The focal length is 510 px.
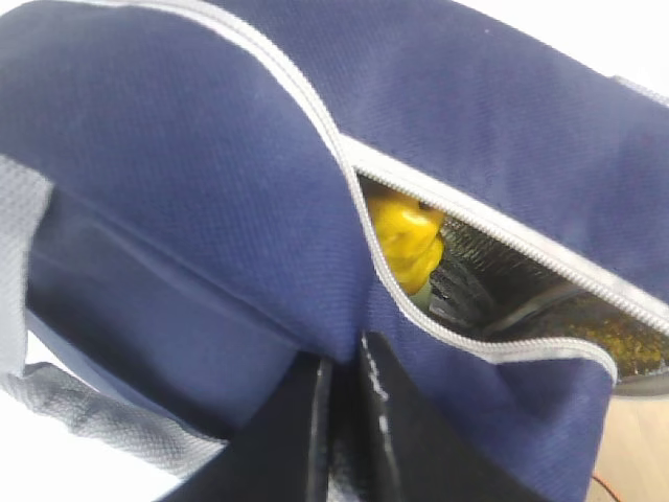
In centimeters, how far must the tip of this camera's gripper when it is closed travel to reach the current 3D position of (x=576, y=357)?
5.8

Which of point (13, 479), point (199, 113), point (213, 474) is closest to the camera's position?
point (213, 474)

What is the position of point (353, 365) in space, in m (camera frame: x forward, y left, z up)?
(0.102, -0.004, -0.026)

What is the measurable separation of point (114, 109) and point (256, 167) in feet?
0.085

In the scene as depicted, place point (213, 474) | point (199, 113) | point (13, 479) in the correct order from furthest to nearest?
point (13, 479), point (199, 113), point (213, 474)

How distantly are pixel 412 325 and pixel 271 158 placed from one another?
57 millimetres

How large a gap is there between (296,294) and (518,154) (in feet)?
0.214

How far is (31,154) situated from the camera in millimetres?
87

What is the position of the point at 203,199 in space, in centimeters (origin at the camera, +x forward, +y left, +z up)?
(8.8, 2.3, 0.6)

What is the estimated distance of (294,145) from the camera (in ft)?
0.323

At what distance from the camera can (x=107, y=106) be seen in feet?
0.292

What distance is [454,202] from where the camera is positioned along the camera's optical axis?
0.113 meters

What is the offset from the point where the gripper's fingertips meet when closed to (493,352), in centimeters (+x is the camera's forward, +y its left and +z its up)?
(1.3, -3.8, 0.5)

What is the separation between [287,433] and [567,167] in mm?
90

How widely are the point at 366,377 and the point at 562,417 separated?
0.166ft

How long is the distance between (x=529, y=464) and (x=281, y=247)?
6.8 centimetres

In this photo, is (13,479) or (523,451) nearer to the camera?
(523,451)

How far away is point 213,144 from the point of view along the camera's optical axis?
91 millimetres

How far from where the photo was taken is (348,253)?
101 millimetres

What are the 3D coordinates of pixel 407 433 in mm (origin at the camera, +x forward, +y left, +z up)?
(77, -11, -30)

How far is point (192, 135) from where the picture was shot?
9.1cm

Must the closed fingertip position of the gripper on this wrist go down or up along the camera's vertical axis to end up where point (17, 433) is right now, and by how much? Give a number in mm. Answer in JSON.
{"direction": "down", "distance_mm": 64}

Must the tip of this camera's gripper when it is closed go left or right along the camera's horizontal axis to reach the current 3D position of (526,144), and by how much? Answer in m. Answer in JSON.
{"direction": "right", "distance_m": 0.043}

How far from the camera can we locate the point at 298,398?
0.287 feet

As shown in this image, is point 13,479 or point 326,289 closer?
point 326,289

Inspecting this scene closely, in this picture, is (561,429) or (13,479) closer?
(561,429)

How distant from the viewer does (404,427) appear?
0.257ft
